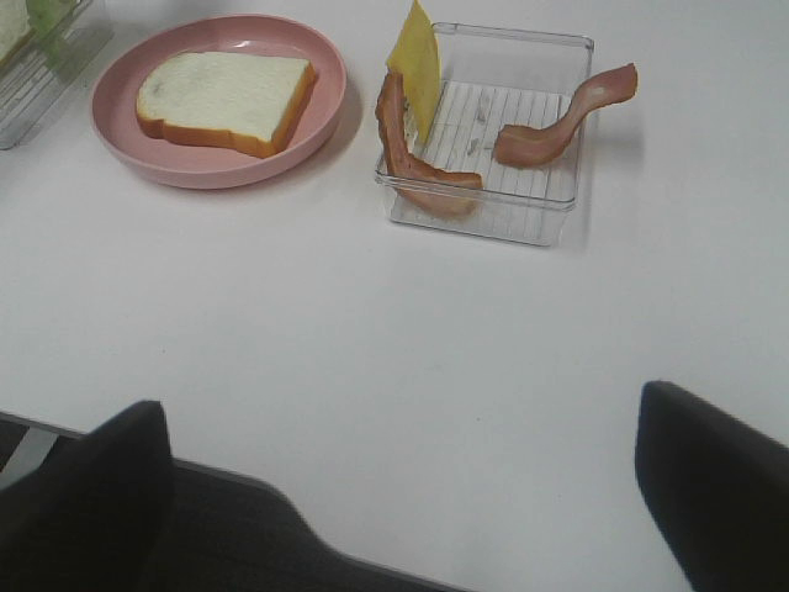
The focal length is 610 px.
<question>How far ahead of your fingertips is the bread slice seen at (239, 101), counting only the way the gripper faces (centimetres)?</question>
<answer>40.1 cm</answer>
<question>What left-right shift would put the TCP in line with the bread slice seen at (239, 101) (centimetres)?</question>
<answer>Left 11.3 cm</answer>
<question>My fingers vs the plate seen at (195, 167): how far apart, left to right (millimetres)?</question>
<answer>Left 144 mm</answer>
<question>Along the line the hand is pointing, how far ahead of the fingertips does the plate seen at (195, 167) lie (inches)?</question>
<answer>14.6 in</answer>
